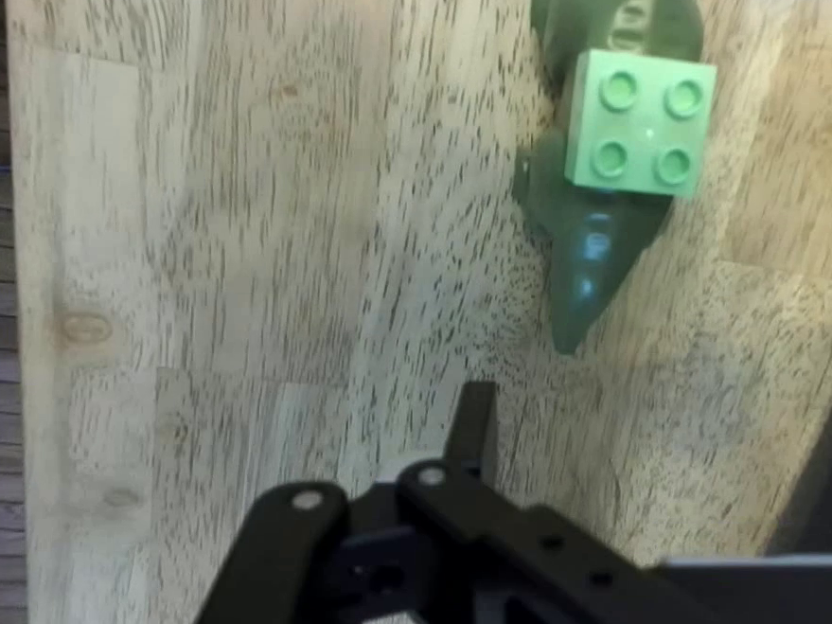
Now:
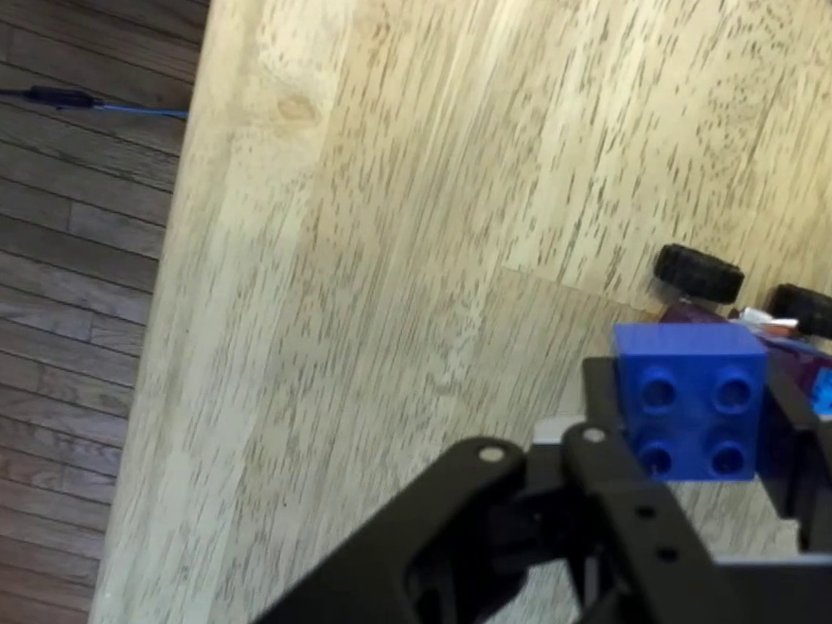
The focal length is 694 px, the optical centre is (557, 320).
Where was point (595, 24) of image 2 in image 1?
[364, 395]
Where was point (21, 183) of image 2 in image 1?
out of view
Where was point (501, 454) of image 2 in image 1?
on the gripper
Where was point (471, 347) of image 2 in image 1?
out of view
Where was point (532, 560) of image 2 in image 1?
on the gripper
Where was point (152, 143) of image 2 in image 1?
out of view
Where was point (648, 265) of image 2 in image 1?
hidden
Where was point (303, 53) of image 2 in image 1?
[115, 459]
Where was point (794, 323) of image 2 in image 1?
hidden
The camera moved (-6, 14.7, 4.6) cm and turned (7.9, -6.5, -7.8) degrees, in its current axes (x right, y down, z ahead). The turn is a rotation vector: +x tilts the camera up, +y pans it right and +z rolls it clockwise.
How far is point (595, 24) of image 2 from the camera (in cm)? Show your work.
In image 1: (364, 395)
Lens distortion: small
Corrected for the turn = (364, 395) rotated by (-7.9, 6.5, 7.8) degrees = (428, 469)
Shift in y = 469 − 24 = 445 px
Pixels from centre = 469 − 320 = 149 px
Depth = (focal length × move down − pixels from centre × move ahead) / shift = (694 × 14.7 − 149 × 4.6) / 445 = (10201.8 − 685.4) / 445 = 9516.4 / 445 = 21.4 cm
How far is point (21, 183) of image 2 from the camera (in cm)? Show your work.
In image 1: out of view, so can't triangulate
Depth ≈ 110.6 cm
